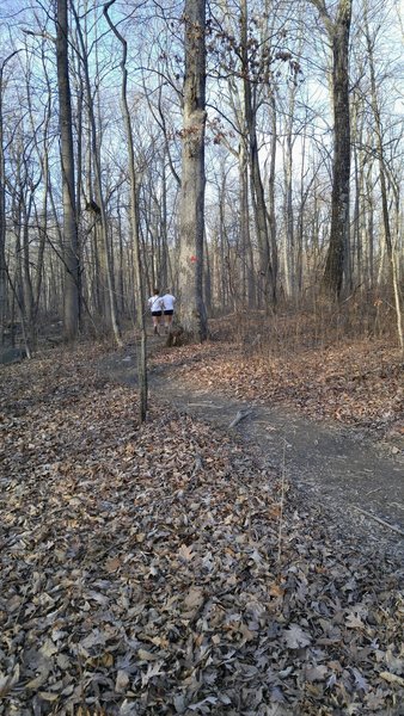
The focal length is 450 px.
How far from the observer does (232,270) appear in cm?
1402

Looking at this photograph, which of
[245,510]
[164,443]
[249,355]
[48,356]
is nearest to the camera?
[245,510]

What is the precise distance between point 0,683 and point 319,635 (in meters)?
1.88

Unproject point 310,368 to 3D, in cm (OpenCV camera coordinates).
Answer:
(199, 19, 821)

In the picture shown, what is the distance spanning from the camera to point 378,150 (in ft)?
24.9

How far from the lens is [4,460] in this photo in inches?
215

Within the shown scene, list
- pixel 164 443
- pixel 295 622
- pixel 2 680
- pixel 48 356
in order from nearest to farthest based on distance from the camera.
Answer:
pixel 2 680
pixel 295 622
pixel 164 443
pixel 48 356

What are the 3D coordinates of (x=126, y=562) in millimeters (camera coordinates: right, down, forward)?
(-581, 1568, 3422)

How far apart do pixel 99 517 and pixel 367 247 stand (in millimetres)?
26866

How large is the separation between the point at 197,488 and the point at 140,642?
5.99 ft

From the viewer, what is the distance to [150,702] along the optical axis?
2.38 meters

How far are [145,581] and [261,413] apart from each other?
3804 mm

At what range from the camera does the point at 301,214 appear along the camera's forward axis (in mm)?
22562

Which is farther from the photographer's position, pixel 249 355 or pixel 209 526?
pixel 249 355

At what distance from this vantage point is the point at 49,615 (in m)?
2.94

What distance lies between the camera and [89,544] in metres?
3.66

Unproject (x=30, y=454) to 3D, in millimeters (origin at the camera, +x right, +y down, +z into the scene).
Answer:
(-2146, 1204, 5598)

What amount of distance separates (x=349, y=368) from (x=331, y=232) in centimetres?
495

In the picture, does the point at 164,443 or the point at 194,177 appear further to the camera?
the point at 194,177

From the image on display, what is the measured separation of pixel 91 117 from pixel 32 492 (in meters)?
10.1

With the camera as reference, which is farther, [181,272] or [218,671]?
[181,272]

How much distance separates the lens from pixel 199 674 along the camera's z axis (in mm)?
2525

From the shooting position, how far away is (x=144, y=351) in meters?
6.09
